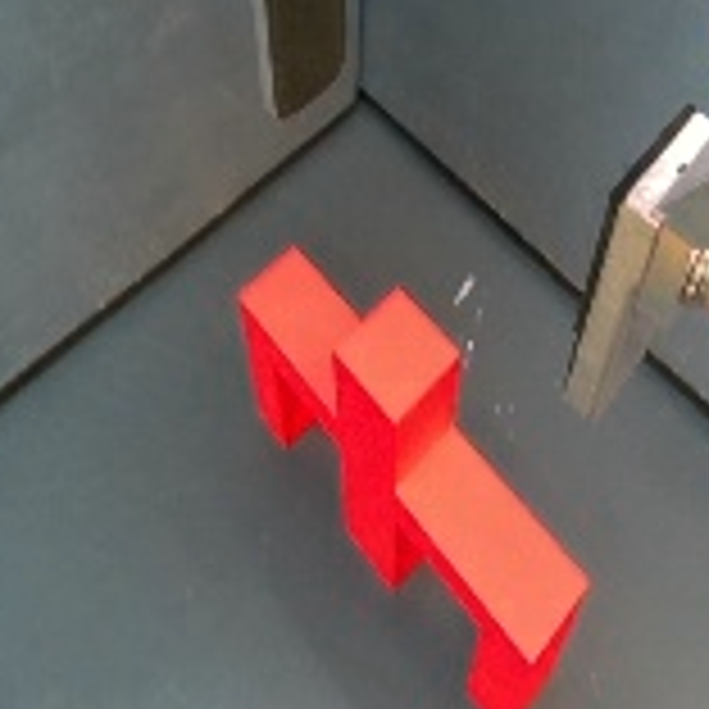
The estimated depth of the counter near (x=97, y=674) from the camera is 291 mm.
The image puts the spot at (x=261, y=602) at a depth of 302 mm.
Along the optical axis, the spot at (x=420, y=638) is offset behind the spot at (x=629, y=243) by 183 mm.
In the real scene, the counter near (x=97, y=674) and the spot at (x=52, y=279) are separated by 148 mm, point to point.
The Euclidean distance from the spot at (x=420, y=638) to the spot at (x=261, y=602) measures 68 mm.
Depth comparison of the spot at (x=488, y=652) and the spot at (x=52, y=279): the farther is the spot at (x=52, y=279).
